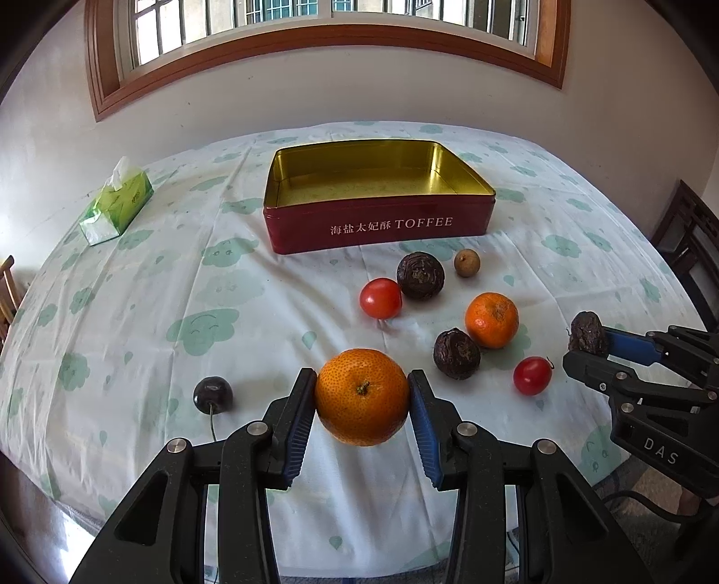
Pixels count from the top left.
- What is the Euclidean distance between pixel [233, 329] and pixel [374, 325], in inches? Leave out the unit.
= 4.4
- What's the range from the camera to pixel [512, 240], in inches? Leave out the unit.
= 11.0
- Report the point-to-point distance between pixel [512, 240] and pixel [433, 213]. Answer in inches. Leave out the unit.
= 4.3
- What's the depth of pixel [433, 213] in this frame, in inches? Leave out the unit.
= 9.9
